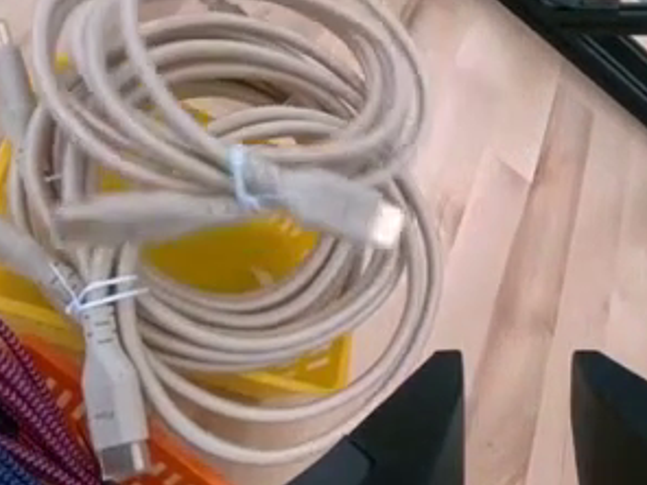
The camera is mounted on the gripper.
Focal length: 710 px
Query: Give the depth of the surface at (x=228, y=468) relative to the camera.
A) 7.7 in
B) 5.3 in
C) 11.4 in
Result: C
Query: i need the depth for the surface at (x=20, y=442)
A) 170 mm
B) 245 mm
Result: B
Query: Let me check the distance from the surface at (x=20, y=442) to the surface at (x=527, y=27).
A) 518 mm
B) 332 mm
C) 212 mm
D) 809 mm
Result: A
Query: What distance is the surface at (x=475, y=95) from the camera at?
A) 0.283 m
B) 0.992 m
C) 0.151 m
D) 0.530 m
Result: D
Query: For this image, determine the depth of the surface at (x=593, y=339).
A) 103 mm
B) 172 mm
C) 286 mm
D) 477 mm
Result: D
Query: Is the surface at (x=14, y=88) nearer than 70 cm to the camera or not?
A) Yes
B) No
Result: A
